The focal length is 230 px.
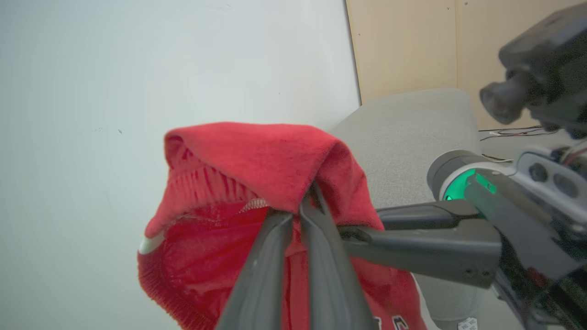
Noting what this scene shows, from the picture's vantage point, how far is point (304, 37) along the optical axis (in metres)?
0.991

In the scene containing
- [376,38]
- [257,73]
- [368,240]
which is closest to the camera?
[368,240]

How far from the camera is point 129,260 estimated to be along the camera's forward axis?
0.460 meters

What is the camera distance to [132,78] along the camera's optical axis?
1.512ft

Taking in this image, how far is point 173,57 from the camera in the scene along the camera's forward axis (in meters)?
0.531

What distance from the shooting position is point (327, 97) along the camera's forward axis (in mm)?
1171

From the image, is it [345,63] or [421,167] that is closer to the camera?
[421,167]

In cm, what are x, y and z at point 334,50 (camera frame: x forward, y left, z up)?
(121.1, -23.0, 58.0)

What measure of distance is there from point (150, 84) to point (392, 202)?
0.568 meters

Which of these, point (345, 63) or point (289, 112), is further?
point (345, 63)

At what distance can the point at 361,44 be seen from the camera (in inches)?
49.81

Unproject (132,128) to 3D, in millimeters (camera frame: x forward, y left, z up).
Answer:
(464, 331, 61)

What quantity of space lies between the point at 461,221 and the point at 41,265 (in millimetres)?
575

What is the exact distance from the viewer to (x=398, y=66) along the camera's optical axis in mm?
1211

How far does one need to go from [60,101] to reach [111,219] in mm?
232

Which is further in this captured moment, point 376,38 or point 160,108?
point 376,38

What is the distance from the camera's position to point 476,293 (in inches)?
14.95

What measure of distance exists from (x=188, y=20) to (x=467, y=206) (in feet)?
2.218

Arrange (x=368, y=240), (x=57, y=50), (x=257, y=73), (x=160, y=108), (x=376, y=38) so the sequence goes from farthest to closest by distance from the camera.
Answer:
(x=376, y=38) → (x=257, y=73) → (x=160, y=108) → (x=57, y=50) → (x=368, y=240)

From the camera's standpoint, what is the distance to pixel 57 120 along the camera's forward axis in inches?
14.41

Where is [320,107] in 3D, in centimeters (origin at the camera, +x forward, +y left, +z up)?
(112.5, -14.3, 25.4)

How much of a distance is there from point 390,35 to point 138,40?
116.5 cm

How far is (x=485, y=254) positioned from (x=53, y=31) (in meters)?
0.613
